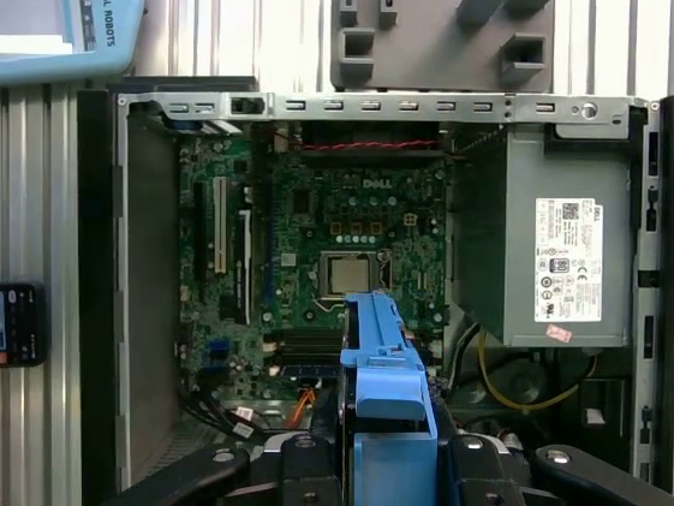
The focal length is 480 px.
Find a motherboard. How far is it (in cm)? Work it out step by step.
Pixel: (285, 234)
Edges: (181, 267), (445, 274)
Size in pixels = √((445 - 181)² + (274 - 267)²) = 264 px
True size ≈ 24.2 cm
Distance = focal length × true size / size in pixels = 480 × 24.2 / 264 = 44.0 cm
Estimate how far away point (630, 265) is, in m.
0.294
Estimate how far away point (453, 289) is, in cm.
44.3
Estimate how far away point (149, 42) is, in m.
0.442
